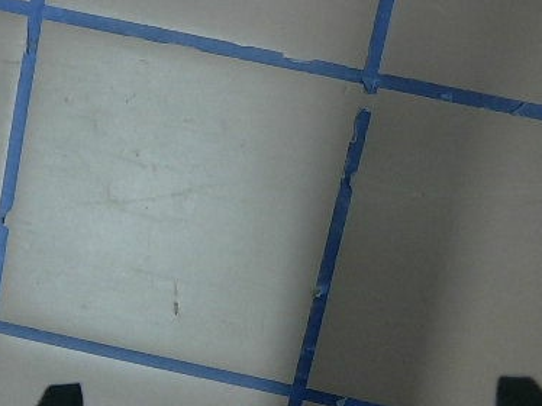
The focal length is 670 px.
Q: distance from the surface at (x=323, y=326) to the surface at (x=454, y=7)?
A: 246mm.
Q: distance from the surface at (x=241, y=109) to the surface at (x=358, y=84)?
A: 84mm.
Q: distance from the surface at (x=178, y=55) to the surface at (x=65, y=73)?
A: 83mm.
